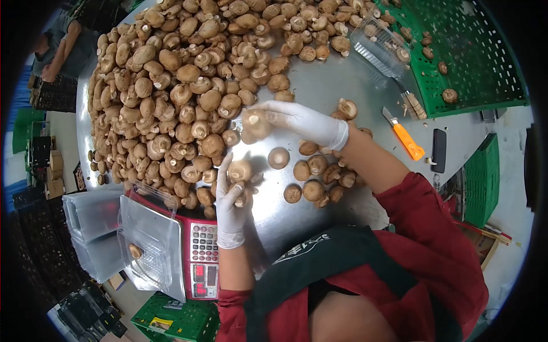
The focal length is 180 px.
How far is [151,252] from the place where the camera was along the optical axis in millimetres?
334

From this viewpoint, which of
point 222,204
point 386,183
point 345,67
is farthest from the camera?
point 345,67

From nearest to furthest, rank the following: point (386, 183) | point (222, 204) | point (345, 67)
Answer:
point (386, 183), point (222, 204), point (345, 67)

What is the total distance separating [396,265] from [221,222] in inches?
12.16

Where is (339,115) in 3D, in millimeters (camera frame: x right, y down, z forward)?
(154, -119, 364)

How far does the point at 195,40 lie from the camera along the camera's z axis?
28.4 centimetres

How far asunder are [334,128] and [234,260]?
0.32 metres

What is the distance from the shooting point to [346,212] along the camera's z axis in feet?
1.36

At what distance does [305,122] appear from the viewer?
0.810ft

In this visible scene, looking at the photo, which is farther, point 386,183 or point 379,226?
point 379,226

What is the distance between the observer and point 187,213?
420mm

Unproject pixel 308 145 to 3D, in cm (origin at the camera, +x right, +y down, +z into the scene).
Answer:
(7.9, -4.7, 35.9)

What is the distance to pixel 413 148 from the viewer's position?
0.36 metres

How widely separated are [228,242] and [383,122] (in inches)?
18.39

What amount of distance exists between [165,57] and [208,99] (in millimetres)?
132

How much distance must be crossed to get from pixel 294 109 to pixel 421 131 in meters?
0.43

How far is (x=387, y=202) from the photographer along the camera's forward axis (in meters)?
0.27

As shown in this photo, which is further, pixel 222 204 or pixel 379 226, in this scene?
pixel 379 226

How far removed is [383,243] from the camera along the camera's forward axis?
212 mm

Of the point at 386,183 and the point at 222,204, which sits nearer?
the point at 386,183

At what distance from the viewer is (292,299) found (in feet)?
0.64

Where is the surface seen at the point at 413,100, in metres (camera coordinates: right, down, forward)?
(0.401, -0.190, 0.345)

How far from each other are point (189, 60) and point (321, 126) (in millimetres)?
309
